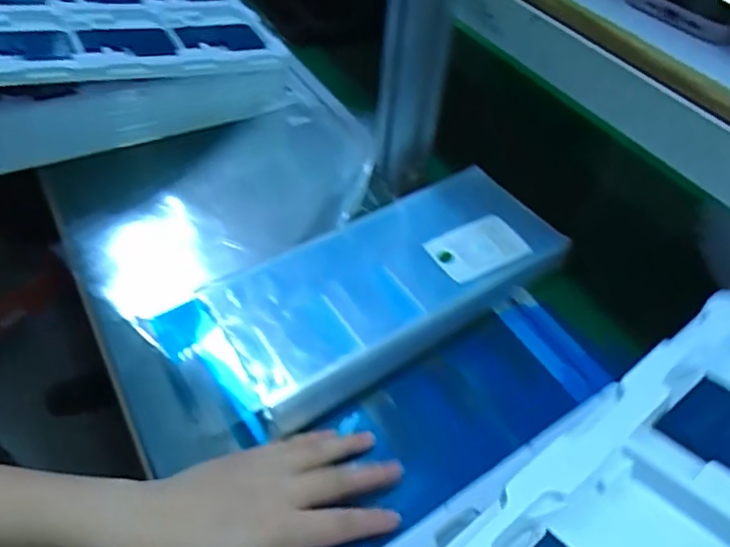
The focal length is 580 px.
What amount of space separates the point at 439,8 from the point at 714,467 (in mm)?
383

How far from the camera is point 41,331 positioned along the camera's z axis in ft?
3.98

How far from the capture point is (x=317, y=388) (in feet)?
1.33

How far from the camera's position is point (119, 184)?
2.000 ft

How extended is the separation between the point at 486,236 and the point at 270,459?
0.26 metres

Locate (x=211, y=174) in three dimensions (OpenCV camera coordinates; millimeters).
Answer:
(-163, -106, 617)

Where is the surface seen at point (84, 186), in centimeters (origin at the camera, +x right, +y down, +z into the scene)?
(-29.1, -9.0, 60.1)

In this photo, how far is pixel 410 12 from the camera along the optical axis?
465 mm

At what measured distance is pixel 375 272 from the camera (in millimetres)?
480

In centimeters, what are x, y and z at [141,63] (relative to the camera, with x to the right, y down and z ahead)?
(-22.2, -20.8, 57.6)

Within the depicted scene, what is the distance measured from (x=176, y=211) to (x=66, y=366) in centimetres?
83.0

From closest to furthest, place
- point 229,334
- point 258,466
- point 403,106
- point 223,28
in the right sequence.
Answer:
point 258,466
point 229,334
point 403,106
point 223,28

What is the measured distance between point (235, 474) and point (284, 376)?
7.1cm

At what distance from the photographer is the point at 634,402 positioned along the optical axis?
0.22 m

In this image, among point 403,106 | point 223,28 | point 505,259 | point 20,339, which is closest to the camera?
point 505,259

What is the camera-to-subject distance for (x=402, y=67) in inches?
20.04

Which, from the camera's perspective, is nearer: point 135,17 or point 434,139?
point 434,139

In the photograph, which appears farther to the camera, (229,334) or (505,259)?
(505,259)

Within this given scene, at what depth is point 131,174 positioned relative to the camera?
0.62 m

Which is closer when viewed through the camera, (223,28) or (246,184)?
(246,184)

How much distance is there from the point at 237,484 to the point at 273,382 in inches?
2.84

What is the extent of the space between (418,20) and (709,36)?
0.701 ft

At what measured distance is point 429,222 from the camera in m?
0.51
